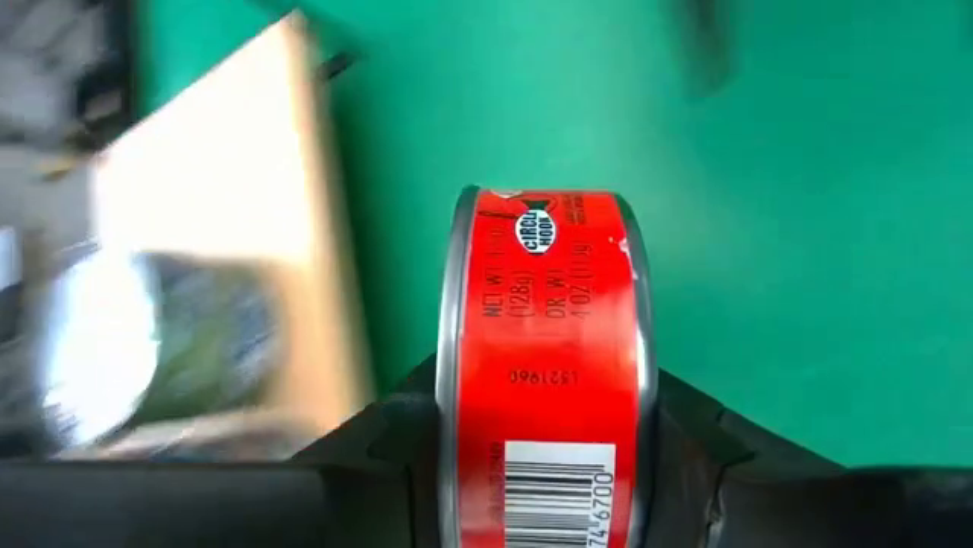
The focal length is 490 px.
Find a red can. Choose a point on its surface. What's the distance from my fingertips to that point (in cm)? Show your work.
Where the fingertips would meet: at (536, 364), depth ≈ 11.0 cm
Red can: at (549, 366), depth ≈ 7.6 cm
Forward = object depth − fingertip depth = 7.6 − 11.0 = -3.4 cm
Right of the fingertips ≈ -0.1 cm
Down from the fingertips ≈ -0.5 cm
Straight-line distance = √(forward² + right² + down²) = √((-3.4)² + (-0.1)² + (-0.5)²) = 3.4 cm
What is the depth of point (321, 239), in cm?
23.9
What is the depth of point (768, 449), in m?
0.060
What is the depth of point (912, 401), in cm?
15.9
